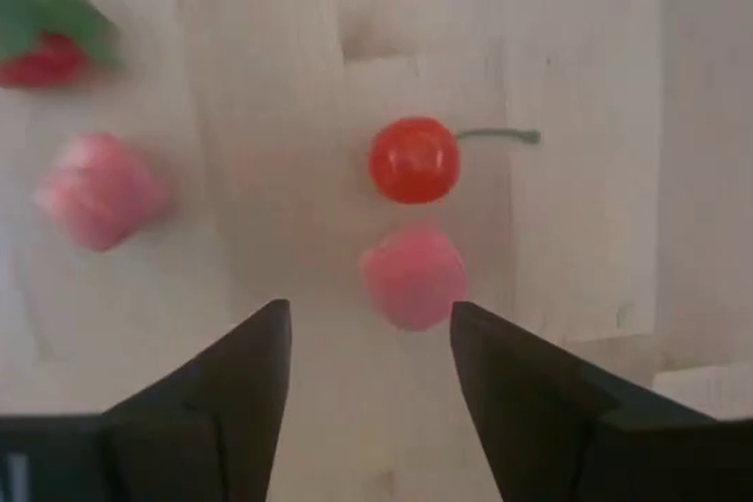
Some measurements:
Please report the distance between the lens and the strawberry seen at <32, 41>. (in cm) 10.7
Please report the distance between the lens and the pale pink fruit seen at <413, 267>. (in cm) 13.7
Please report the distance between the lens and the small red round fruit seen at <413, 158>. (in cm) 12.2
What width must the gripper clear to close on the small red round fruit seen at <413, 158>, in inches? 1.0
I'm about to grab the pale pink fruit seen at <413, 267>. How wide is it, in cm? 3.0
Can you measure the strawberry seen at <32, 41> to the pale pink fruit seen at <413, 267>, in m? 0.115
